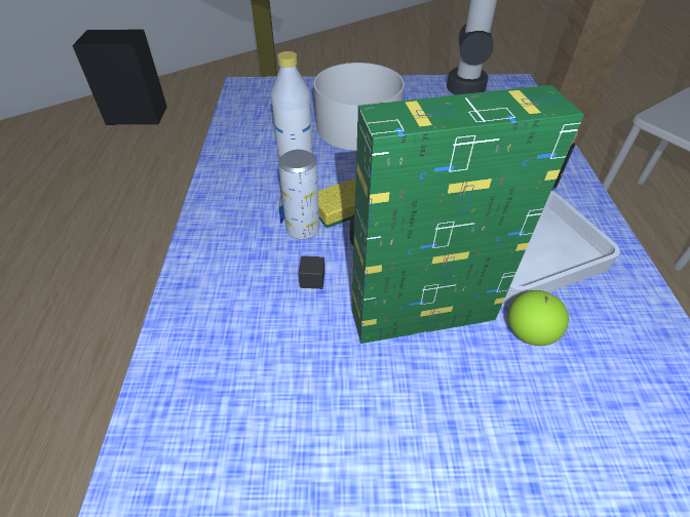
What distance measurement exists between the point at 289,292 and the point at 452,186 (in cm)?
30.4

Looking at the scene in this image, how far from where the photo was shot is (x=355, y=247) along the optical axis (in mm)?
512

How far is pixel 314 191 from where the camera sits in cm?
64.9

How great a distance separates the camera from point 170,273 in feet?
2.16

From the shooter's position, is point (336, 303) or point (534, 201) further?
point (336, 303)

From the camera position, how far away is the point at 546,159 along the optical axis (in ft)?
1.37

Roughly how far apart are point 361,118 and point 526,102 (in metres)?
0.14

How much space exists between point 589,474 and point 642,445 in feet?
0.24

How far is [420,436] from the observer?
1.645ft

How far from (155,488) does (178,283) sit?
0.28 meters

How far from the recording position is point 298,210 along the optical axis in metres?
0.66

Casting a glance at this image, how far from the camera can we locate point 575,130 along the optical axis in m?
0.40

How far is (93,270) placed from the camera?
1.75 meters

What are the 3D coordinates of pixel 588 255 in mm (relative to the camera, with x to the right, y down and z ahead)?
(361, -4, 685)

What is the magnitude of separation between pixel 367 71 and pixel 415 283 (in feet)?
1.91

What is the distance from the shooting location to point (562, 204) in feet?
2.40

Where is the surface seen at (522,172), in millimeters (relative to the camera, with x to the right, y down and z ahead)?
(162, -79, 422)

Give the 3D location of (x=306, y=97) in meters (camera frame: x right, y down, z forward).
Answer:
(-0.064, -0.266, 0.753)

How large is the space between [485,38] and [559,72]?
0.98 meters
